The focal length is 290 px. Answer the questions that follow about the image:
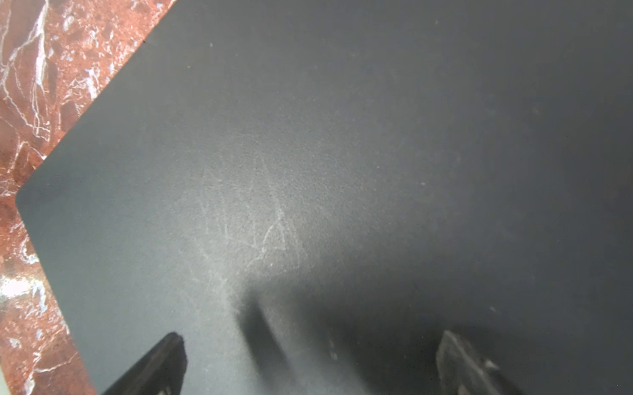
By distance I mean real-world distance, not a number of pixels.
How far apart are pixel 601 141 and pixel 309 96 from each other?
0.307 feet

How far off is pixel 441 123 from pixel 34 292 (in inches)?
8.46

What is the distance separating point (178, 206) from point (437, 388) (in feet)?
0.390

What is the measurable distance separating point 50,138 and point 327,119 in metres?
0.155

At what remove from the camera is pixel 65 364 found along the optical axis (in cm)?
14.6

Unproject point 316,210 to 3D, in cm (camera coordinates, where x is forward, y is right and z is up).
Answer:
(11.0, 0.0, -0.5)

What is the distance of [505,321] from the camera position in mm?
94

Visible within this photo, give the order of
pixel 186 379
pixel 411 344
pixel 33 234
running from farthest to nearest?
pixel 33 234 > pixel 186 379 > pixel 411 344

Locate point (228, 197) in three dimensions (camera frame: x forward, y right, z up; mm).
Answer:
(120, -37, 0)

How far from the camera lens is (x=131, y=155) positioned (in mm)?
135

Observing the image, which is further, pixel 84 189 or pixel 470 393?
pixel 84 189

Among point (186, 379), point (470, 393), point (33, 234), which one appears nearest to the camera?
point (470, 393)

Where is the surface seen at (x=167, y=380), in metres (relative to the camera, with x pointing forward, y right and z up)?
(0.084, -0.043, -0.049)

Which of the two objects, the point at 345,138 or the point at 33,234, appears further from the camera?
the point at 33,234

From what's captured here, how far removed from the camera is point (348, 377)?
10.7 centimetres

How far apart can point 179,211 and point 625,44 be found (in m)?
0.165

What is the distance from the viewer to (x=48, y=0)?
0.505 ft

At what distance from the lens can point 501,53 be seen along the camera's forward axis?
0.094 meters

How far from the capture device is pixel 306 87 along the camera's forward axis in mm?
112

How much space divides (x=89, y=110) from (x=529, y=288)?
201 millimetres

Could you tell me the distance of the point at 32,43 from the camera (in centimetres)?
15.7

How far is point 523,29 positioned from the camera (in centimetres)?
9.3

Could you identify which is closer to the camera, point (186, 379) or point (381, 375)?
point (381, 375)
